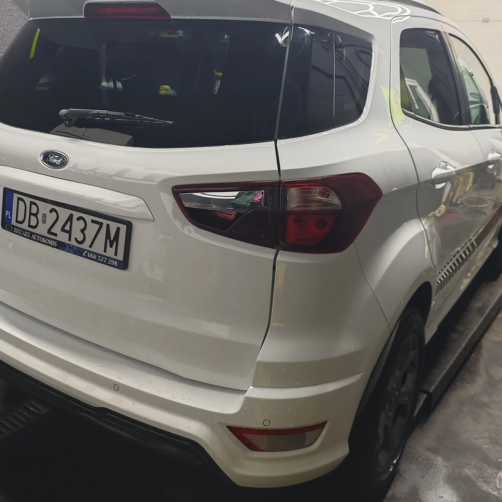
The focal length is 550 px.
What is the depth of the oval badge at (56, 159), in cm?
150.7
